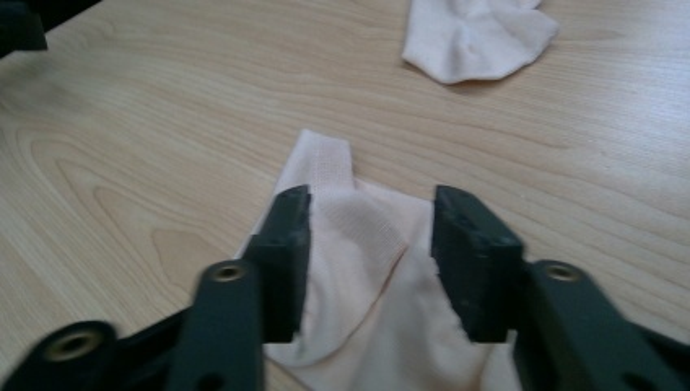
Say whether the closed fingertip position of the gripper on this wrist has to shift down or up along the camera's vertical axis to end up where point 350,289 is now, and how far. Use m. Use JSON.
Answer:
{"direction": "down", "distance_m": 0.029}

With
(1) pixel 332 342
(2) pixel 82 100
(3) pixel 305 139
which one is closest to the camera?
(1) pixel 332 342

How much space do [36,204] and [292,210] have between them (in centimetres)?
19.5

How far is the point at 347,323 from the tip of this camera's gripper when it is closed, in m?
0.042

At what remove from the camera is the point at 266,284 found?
72 millimetres

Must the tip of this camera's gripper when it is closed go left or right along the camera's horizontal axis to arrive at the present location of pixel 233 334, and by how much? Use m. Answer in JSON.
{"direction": "left", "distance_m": 0.025}

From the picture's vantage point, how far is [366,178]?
165 mm

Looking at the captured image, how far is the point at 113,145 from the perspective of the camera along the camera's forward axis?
8.64 inches

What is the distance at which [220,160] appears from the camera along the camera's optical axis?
0.629 ft

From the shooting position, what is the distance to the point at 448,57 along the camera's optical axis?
7.86 inches

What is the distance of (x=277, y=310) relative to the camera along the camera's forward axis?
7.4 centimetres

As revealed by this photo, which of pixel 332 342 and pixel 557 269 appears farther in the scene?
pixel 332 342

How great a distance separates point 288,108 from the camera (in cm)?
20.8

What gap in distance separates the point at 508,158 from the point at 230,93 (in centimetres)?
17.2

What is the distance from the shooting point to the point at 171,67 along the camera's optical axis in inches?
10.48

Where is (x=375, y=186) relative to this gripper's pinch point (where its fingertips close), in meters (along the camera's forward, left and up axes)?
(0.048, -0.005, 0.010)

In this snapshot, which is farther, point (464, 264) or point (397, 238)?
point (397, 238)

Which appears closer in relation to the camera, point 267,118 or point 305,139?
point 305,139

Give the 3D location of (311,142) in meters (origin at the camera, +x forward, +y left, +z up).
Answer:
(0.173, 0.016, 0.026)

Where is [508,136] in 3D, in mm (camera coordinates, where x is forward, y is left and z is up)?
(165, -77, 28)

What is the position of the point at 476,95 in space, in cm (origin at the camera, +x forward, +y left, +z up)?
(18.5, -6.9, 5.2)

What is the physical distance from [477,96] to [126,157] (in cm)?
20.3

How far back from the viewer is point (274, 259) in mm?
72

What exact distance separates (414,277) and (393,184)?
4.6 cm

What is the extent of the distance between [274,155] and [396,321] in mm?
106

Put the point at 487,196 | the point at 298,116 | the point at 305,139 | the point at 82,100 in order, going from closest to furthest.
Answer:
1. the point at 487,196
2. the point at 305,139
3. the point at 298,116
4. the point at 82,100

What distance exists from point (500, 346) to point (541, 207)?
5.8cm
